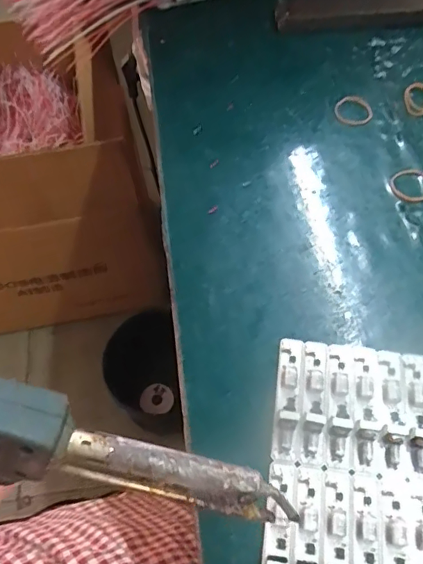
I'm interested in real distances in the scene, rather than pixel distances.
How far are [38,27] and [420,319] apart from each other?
70.2 cm

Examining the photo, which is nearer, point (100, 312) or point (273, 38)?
point (273, 38)

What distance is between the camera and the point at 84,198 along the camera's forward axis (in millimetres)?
784

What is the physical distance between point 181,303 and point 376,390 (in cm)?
13.3

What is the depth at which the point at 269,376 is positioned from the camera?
0.30 metres

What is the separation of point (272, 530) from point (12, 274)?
79.0 cm

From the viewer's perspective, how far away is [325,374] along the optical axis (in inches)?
11.82

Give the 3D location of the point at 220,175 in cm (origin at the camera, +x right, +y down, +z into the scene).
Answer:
(0.7, -8.3, 38.4)

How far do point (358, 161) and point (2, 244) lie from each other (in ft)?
2.15

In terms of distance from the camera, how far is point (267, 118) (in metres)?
0.41

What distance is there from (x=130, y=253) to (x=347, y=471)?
2.311ft

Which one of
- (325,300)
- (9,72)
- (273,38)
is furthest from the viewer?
(9,72)

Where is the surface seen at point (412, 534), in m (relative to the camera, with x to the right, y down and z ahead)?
(0.104, 0.131, 0.258)

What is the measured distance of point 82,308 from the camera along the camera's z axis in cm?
106.1

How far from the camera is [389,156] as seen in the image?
388 millimetres

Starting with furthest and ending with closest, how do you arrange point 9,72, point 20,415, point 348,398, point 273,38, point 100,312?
point 100,312, point 9,72, point 273,38, point 348,398, point 20,415

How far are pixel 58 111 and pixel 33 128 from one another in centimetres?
5.4

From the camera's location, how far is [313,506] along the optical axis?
0.869ft

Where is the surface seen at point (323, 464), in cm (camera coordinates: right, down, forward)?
(6.3, 10.2, 27.8)

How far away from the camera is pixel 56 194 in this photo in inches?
30.01

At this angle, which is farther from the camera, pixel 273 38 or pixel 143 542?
pixel 273 38

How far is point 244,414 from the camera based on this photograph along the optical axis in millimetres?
291

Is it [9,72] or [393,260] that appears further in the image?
[9,72]
